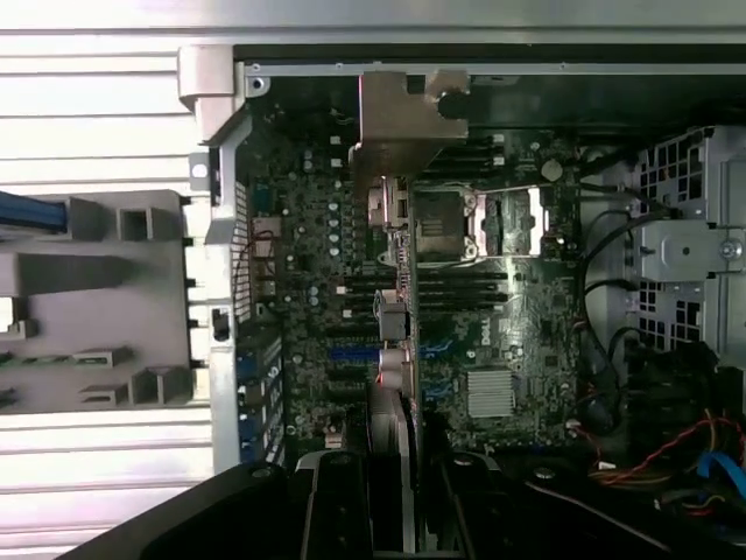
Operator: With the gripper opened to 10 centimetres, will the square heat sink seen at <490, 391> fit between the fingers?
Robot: yes
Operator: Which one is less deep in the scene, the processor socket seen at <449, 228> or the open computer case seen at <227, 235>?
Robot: the open computer case
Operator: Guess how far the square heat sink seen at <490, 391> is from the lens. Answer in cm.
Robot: 43.7 centimetres
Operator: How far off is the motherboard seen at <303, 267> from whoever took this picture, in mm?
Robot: 428 millimetres
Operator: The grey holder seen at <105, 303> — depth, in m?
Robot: 0.438 metres
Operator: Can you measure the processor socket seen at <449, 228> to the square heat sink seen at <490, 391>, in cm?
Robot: 16.0 centimetres
